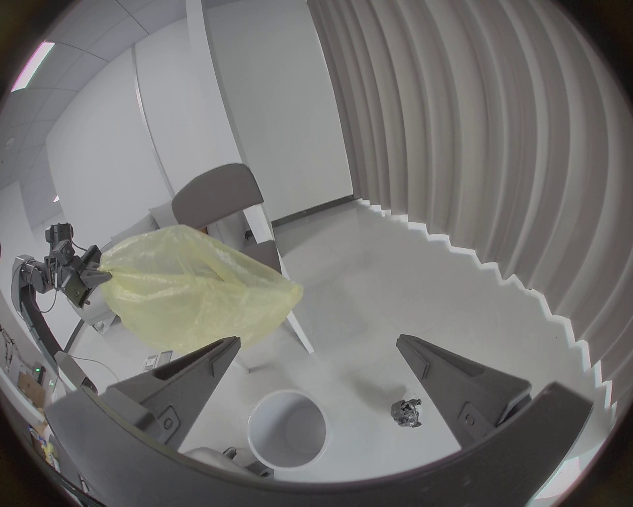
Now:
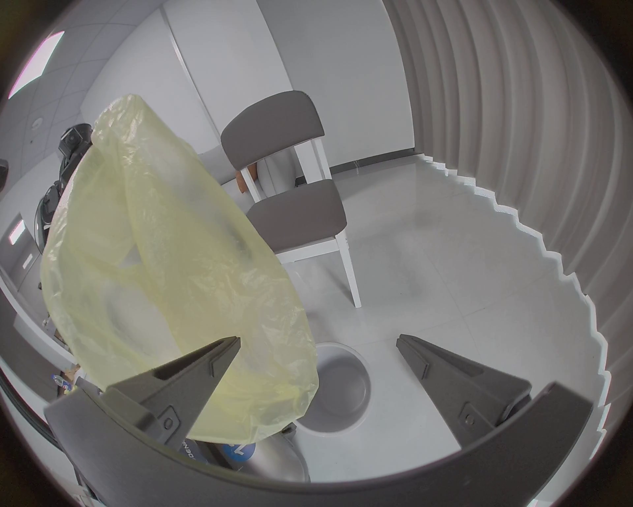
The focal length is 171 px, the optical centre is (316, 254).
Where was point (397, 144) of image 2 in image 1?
[338, 192]
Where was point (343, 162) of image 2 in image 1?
[292, 213]
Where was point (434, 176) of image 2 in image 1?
[372, 218]
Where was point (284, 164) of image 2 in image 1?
[233, 222]
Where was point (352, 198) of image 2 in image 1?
[300, 247]
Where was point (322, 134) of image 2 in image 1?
[262, 201]
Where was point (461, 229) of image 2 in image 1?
[398, 264]
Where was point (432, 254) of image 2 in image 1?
[373, 292]
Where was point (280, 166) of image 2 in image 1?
[229, 225]
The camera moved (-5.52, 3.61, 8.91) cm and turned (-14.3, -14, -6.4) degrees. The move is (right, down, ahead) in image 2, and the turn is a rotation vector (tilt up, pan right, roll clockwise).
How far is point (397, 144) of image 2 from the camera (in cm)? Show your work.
Same point in image 1: (338, 192)
Lens distortion: too large to triangulate
Estimated depth ≈ 158.3 cm
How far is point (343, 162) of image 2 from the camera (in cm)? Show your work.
Same point in image 1: (292, 213)
Lens distortion: too large to triangulate
Estimated depth ≈ 175.4 cm
